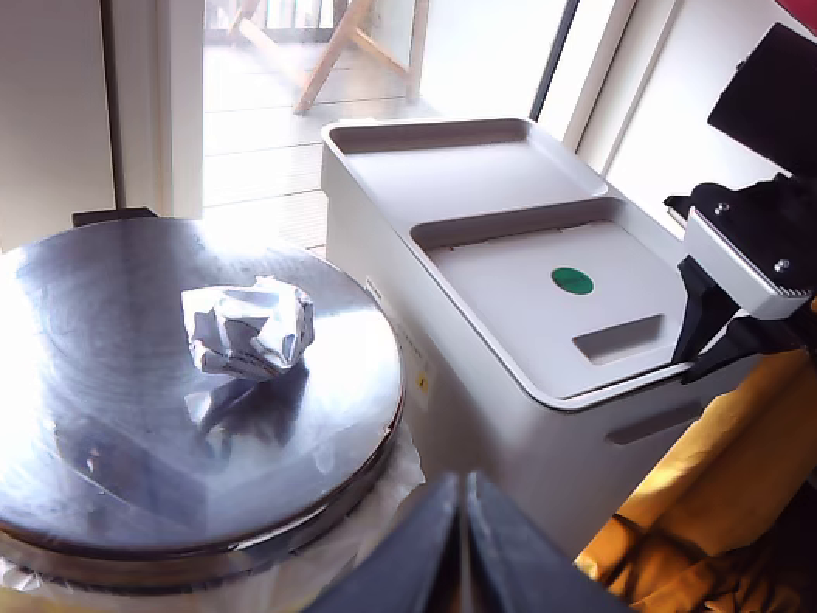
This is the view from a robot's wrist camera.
Test: the crumpled paper ball width greater than 11 centimeters?
no
how far is it the lid at x=554, y=281 to the round shiny table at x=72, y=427
Tell me briefly.
Around 36.4 centimeters.
Distance from the crumpled paper ball at x=248, y=328 to the recycling bin at x=475, y=410? Answer in a sentence.
It's about 17.6 centimeters.
What is the distance between the camera and the lid? Tell me briefly.
Roughly 57.5 centimeters.
